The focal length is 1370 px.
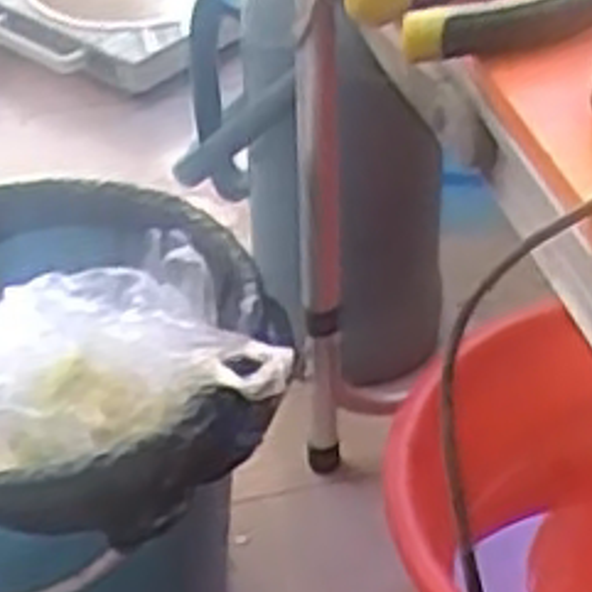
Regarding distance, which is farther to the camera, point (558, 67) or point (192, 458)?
point (192, 458)

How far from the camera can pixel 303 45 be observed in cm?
75.7

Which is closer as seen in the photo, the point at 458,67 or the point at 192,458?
the point at 458,67

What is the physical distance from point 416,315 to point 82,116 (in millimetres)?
469

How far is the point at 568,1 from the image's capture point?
0.439 m

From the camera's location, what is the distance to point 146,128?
1.363 meters

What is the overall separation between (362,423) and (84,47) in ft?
1.884

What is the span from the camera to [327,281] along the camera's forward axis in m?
0.887

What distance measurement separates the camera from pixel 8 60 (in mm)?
1467

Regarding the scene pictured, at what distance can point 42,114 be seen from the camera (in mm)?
1368

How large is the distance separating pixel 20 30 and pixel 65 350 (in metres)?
0.738

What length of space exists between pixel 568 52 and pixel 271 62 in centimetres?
45.4

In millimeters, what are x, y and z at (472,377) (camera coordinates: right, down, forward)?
(125, 57, 966)

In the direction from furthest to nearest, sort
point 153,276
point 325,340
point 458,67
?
point 325,340, point 153,276, point 458,67

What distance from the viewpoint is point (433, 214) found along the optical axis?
42.91 inches

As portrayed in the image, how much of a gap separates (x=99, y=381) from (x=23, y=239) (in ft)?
0.479

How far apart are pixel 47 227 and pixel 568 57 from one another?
20.83 inches

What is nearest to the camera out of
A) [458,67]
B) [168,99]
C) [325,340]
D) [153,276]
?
[458,67]

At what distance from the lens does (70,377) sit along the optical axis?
2.631 feet

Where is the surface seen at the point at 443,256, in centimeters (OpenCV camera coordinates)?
(11.9, -3.2, 110.1)

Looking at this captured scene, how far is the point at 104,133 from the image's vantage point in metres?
1.382

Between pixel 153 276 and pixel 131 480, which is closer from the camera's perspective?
pixel 131 480

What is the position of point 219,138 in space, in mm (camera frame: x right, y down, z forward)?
(-53, -110, 964)
